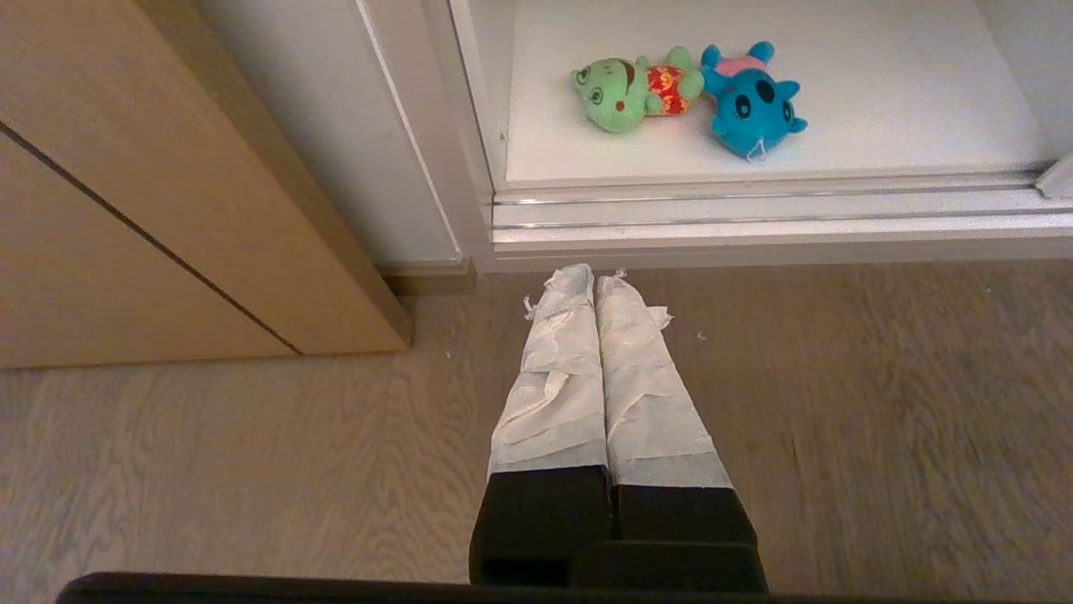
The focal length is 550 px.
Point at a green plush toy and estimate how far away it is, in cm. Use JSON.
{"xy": [627, 95], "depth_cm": 77.3}
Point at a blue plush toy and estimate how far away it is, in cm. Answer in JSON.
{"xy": [754, 120], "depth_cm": 74.3}
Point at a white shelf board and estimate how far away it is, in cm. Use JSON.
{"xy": [910, 103], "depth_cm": 83.1}
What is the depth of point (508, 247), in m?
0.80
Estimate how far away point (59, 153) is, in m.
0.41
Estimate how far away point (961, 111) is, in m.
0.82
